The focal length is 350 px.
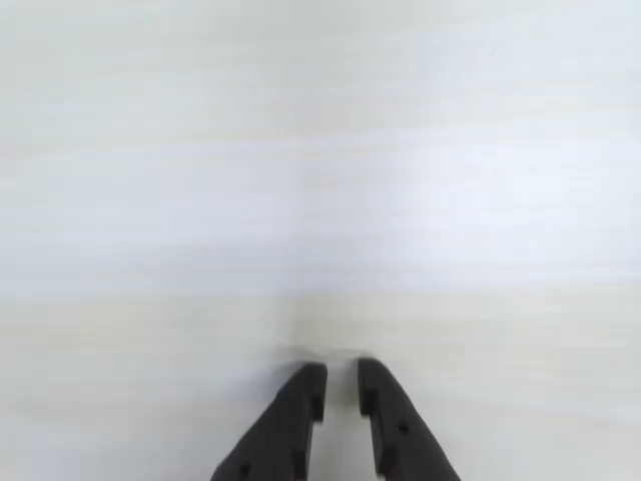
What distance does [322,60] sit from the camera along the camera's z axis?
0.123m

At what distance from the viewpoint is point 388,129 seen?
12.1 cm

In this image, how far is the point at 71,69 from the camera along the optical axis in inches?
5.12

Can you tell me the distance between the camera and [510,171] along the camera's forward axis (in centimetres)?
11.5

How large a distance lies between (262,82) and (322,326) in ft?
0.293

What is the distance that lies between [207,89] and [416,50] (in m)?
0.074

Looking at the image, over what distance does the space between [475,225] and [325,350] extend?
2.59 inches

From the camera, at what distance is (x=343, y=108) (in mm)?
123

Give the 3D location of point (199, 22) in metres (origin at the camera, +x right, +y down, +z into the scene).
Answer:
(-0.033, -0.085, 0.124)

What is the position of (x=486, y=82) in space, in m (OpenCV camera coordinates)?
(0.065, -0.061, 0.117)

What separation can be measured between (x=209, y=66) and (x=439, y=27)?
0.081m

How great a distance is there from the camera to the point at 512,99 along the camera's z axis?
11.6 centimetres

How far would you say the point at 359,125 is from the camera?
0.122 m

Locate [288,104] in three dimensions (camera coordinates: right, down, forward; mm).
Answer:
(-1, -57, 124)

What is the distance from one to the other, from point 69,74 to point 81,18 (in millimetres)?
20

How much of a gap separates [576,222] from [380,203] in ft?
0.204

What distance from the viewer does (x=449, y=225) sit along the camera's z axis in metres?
0.118

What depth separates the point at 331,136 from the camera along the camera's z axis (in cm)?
12.3
